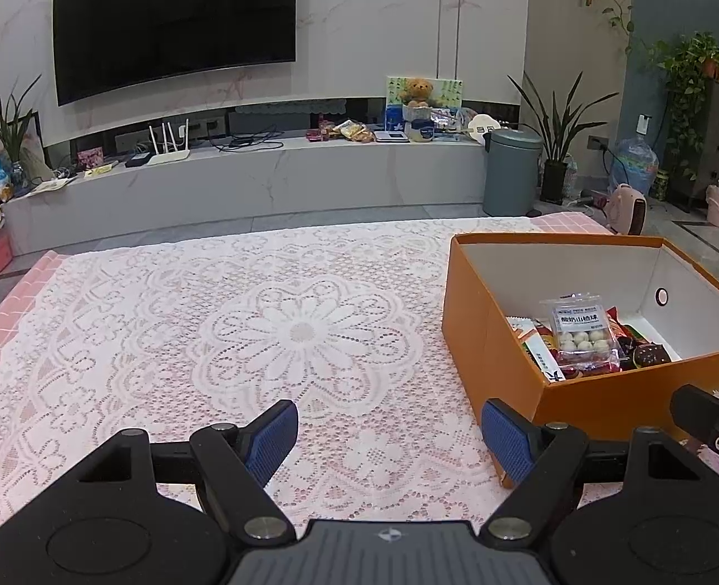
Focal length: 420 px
- Can you estimate how far the spot at pixel [173, 211] is from the spot at pixel [253, 362]? Give it in feet. Digits only.
= 5.2
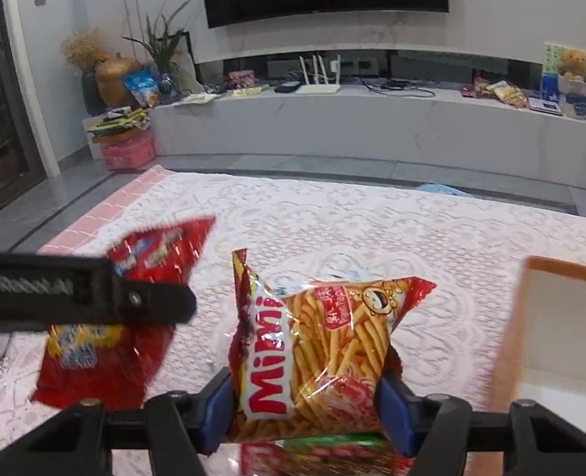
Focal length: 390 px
- Can you estimate how far the spot at pixel [288, 200] is from the spot at pixel [18, 238]? Give it in feet. Digits only.
= 6.0
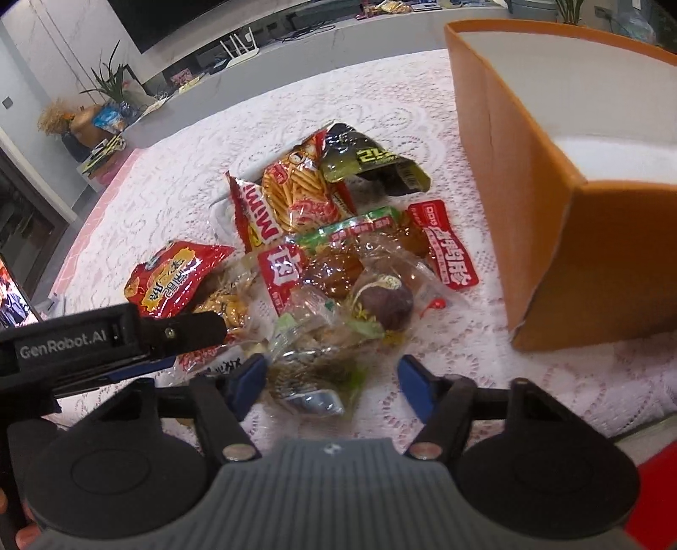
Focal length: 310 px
- Can you estimate how far the spot at pixel [146, 221] is from the spot at pixel [339, 87]? Give it in feet. Digits only.
= 1.1
